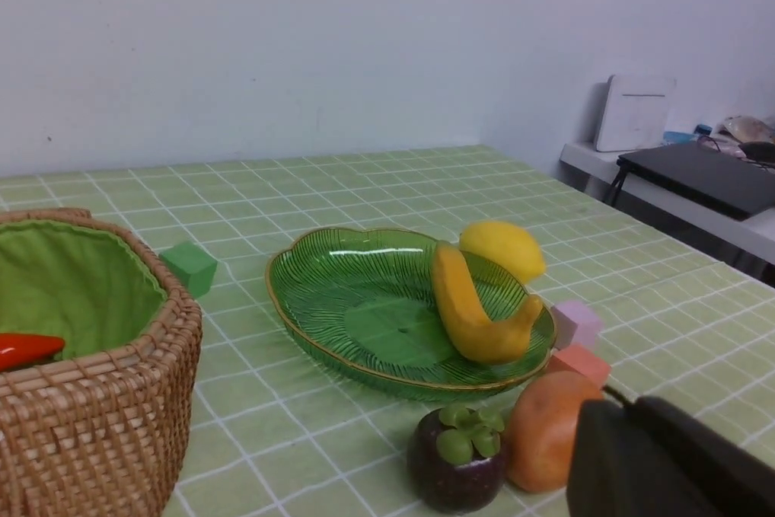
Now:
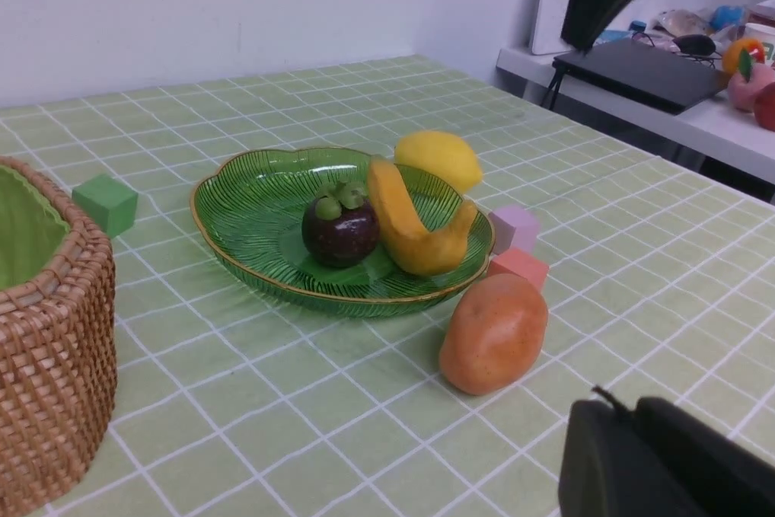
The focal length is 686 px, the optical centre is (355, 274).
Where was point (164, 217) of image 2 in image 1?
[237, 285]
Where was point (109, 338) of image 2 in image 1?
[188, 402]
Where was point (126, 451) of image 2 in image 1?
[190, 514]
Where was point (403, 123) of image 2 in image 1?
[468, 210]
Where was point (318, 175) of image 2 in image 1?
[385, 256]
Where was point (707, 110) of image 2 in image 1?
[773, 218]
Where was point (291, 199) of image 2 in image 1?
[357, 277]
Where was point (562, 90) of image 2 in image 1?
[626, 188]
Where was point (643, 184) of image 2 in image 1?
[707, 289]
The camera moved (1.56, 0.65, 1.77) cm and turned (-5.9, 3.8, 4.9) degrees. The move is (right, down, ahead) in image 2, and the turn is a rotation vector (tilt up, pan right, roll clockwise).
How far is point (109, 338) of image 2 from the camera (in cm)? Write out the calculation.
In image 1: (188, 402)
Lens distortion: small
Without the rotation = (188, 402) rotated by (5.9, -3.8, -4.9) degrees = (151, 347)
Shift in x = 151 - 109 = 42 px
Pixels from centre = 151 - 355 = -204 px
Depth = (focal length * move right - pixels from centre * move ahead) / shift = (686 * 1.56 - (-204) * 1.77) / 42 = (1070.16 - (-361.08)) / 42 = 1431.24 / 42 = 34.1 cm
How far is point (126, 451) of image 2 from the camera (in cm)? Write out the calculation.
In image 1: (190, 514)
Lens distortion: small
Without the rotation = (190, 514) rotated by (5.9, -3.8, -4.9) degrees = (165, 455)
Shift in x = 165 - 126 = 39 px
Pixels from centre = 165 - 355 = -190 px
Depth = (focal length * move right - pixels from centre * move ahead) / shift = (686 * 1.56 - (-190) * 1.77) / 39 = (1070.16 - (-336.3)) / 39 = 1406.46 / 39 = 36.1 cm
